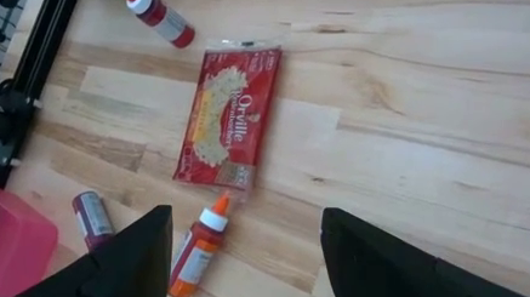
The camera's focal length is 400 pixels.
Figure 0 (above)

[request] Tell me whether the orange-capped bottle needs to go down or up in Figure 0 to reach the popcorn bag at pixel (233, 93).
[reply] Up
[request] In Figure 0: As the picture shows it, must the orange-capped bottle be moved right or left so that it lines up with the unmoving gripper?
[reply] Right
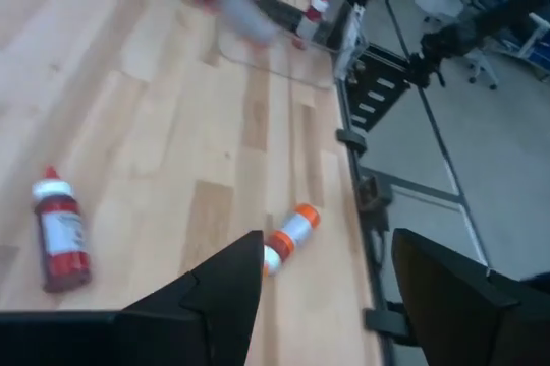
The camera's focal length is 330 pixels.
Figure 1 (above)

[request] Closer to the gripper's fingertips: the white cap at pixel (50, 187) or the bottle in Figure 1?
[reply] The bottle
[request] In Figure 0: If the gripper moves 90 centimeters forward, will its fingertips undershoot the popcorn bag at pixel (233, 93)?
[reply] No
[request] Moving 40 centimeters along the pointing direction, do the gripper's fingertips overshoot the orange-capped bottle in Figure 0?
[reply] Yes
